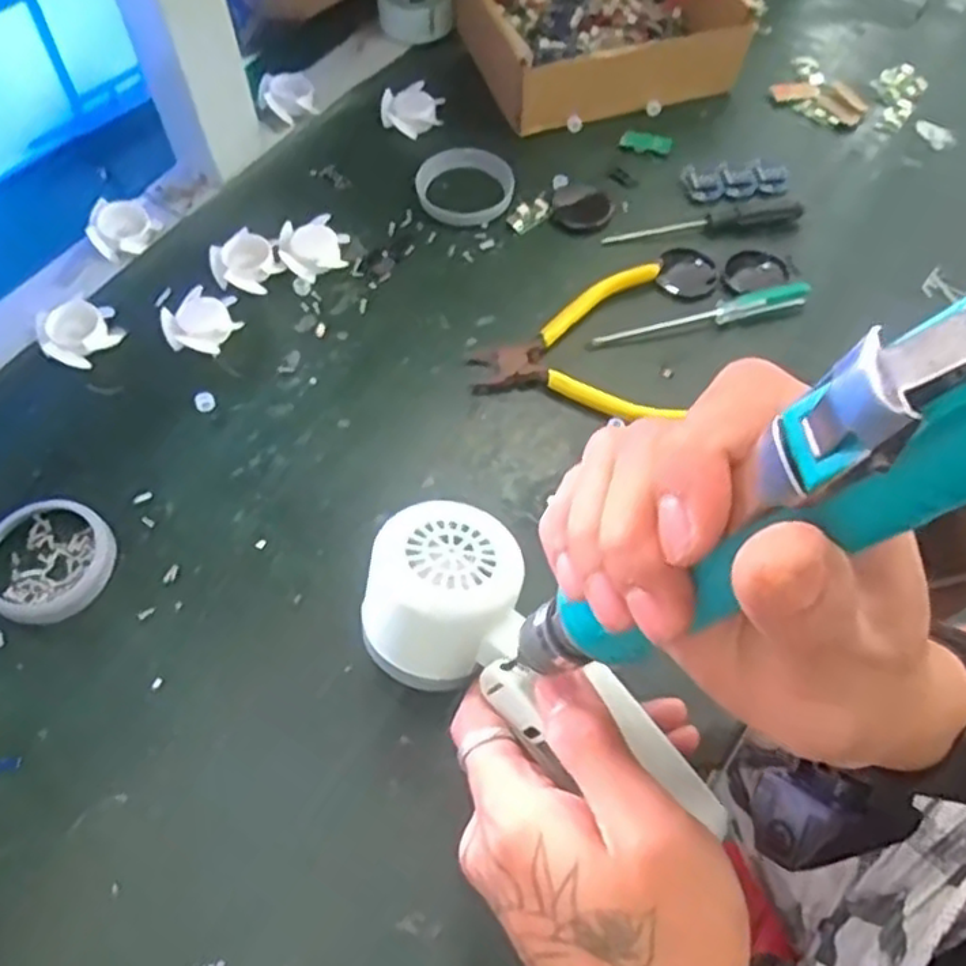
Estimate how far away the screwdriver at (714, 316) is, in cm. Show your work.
Edge pixels: (591, 347), (809, 289)
True span across the view ≈ 12.5 cm
Apparent span = √((809 − 591)² + (347 − 289)²) = 226 px
Focal length ≈ 830 px
Distance from the camera = focal length × true span ÷ apparent span = 830 × 12.5 ÷ 226 = 45.9 cm
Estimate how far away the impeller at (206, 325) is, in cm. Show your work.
Edge pixels: (160, 322), (243, 322)
True span across the view ≈ 4.5 cm
Apparent span = 243 − 160 = 83 px
Distance from the camera = focal length × true span ÷ apparent span = 830 × 4.5 ÷ 83 = 45.0 cm
